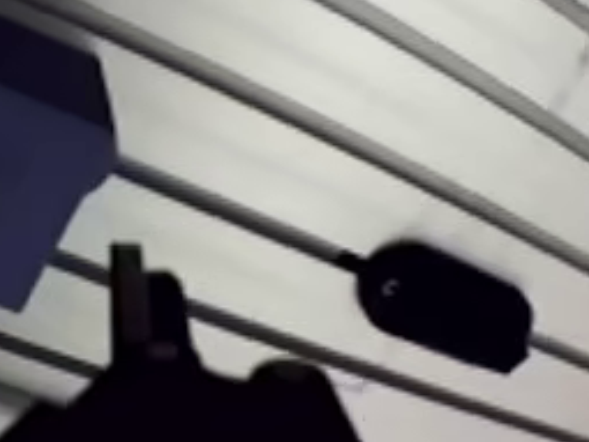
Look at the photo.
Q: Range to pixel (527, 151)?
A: 403 millimeters.
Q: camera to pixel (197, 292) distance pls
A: 391 millimeters.
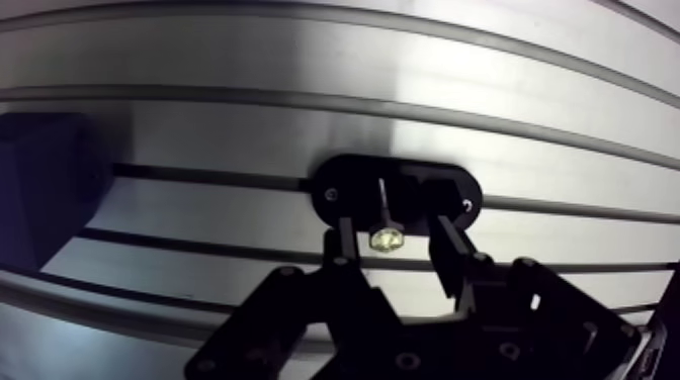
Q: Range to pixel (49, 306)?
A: 261 millimeters.
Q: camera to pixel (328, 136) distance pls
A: 219 millimeters.
